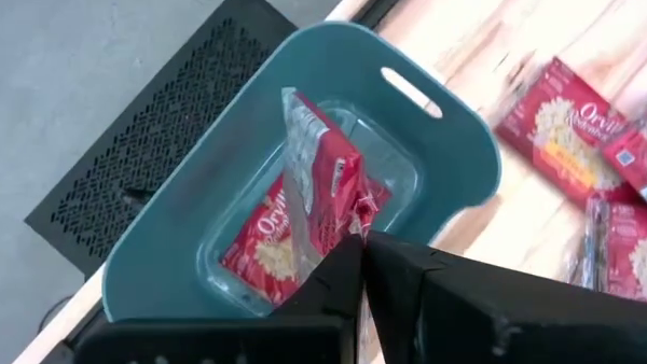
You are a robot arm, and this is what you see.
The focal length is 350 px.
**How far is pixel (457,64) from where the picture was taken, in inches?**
around 15.5in

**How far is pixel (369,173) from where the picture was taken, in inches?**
around 14.5in

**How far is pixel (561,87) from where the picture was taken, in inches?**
around 14.4in

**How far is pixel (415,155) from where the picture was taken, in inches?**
around 14.2in

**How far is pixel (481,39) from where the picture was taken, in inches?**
around 15.7in

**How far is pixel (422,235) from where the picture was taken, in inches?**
around 12.0in

